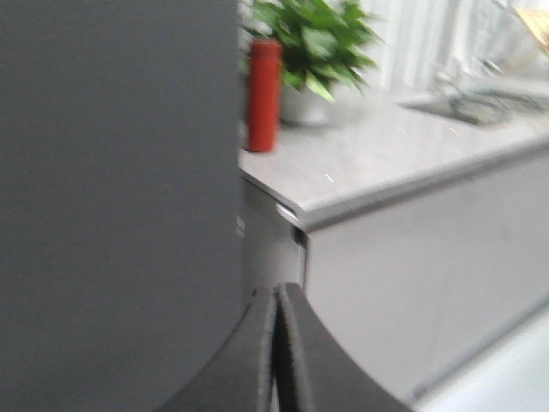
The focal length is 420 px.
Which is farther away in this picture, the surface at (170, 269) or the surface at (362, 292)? the surface at (362, 292)
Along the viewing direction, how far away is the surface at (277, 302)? around 102 mm
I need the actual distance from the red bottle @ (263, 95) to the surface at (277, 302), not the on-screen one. around 838 mm
